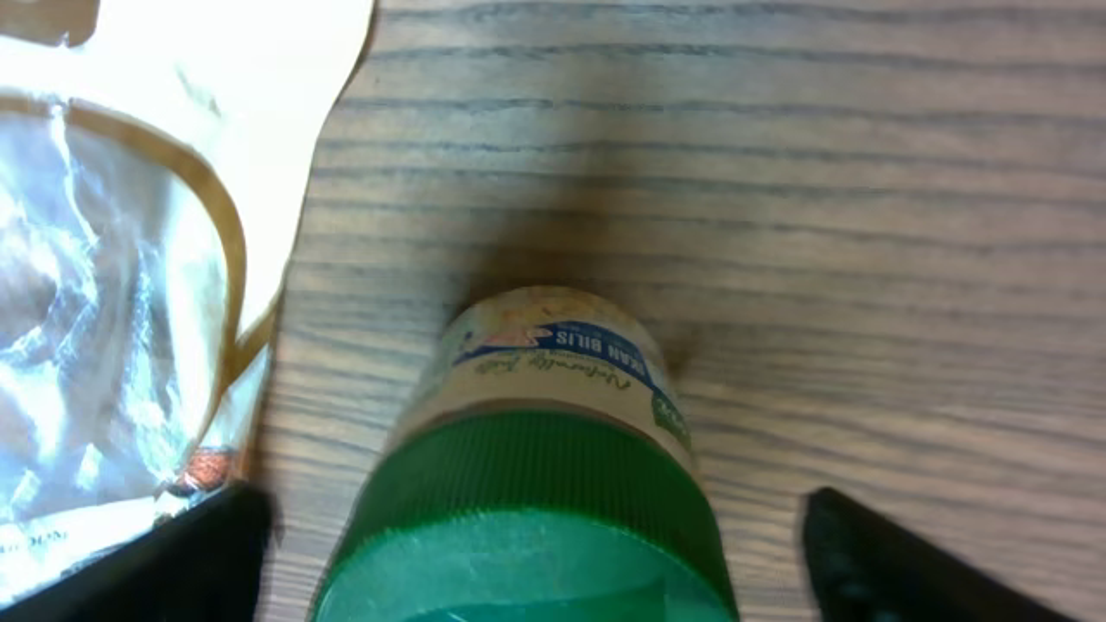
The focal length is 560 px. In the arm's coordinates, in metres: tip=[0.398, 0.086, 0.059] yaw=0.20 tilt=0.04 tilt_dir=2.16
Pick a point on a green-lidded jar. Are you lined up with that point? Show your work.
Green-lidded jar: pixel (536, 517)
Where the gripper would land: (546, 514)
Error right in the image ≈ -0.002 m
Error up in the image ≈ 0.012 m
Image right, in the arm's axes = (cos(yaw), sin(yaw)) = (cos(0.20), sin(0.20)) = (0.980, 0.199)
Image up, in the arm's axes = (-sin(yaw), cos(yaw)) = (-0.199, 0.980)
Move = error right · image right + error up · image up = -0.002 · (0.980, 0.199) + 0.012 · (-0.199, 0.980) = (-0.004, 0.011) m
New position = tip + move = (0.398, 0.086) + (-0.004, 0.011) = (0.394, 0.097) m
Length of the move = √((-0.004)² + 0.011²) = 0.012 m
Lined up (within 0.02 m)? 0.012 < 0.02, so yes
